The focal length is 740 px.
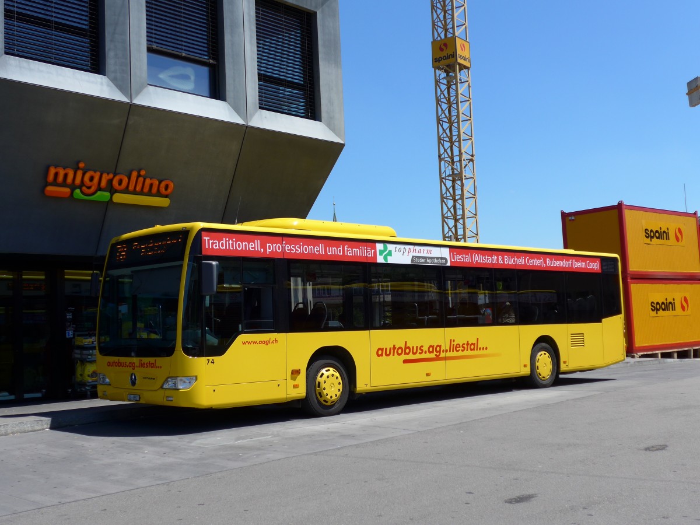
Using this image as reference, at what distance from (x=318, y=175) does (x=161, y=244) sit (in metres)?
7.33

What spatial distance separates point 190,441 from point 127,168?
6618 millimetres

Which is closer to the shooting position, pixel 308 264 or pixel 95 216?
pixel 308 264

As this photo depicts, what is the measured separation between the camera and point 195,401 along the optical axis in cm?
986

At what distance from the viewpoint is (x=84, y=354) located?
1427cm

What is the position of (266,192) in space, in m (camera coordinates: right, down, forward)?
(-1.91, -1.60, 16.77)

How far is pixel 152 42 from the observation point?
47.5 feet

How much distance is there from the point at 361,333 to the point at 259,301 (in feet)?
6.81

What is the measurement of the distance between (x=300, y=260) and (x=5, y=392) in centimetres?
674

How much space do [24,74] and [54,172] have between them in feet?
6.08

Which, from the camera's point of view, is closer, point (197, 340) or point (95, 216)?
point (197, 340)

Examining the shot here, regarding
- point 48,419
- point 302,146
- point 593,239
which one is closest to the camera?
point 48,419

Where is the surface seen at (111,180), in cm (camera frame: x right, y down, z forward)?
(-460, -158, 1420)

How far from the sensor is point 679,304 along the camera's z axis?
22906 mm

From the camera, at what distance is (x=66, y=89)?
41.5 ft

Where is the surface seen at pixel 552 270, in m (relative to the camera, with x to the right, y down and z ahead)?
(4.32, 0.18, 15.70)

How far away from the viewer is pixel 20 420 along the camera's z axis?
10961 mm

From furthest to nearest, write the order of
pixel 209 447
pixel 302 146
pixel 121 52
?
pixel 302 146
pixel 121 52
pixel 209 447

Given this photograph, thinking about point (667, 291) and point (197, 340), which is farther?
point (667, 291)

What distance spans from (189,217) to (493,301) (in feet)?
21.8

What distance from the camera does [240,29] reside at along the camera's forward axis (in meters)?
15.6

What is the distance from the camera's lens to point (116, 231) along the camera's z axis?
48.3ft

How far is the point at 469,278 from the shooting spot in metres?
13.9
